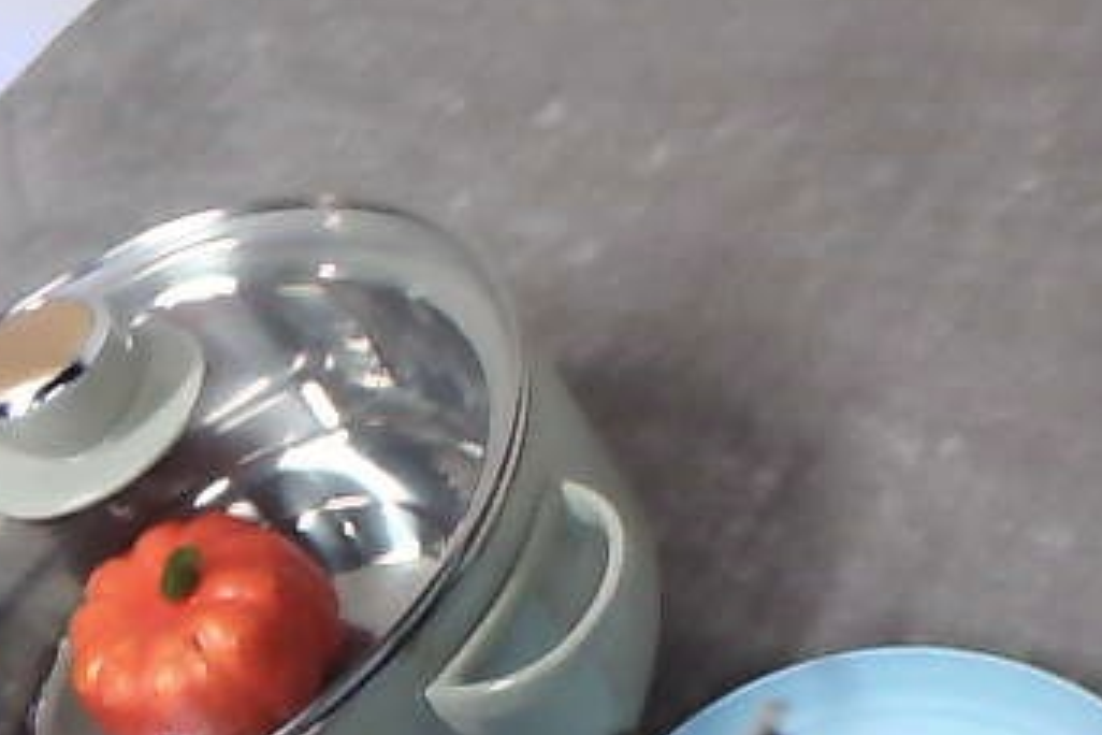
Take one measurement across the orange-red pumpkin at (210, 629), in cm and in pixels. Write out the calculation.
Actual size ≈ 7.9 cm
Opposite edges: (92, 721), (309, 554)
Apparent size = sqrt((309 - 92)^2 + (721 - 554)^2) = 274 px
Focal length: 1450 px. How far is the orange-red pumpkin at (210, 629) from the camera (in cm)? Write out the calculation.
Distance = focal length * actual size / apparent size = 1450 * 7.9 / 274 = 41.8 cm
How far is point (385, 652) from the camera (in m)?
0.360
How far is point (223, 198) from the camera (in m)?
0.783
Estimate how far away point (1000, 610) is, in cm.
47.8
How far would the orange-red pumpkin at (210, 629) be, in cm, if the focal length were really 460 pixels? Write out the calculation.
Distance = focal length * actual size / apparent size = 460 * 7.9 / 274 = 13.3 cm
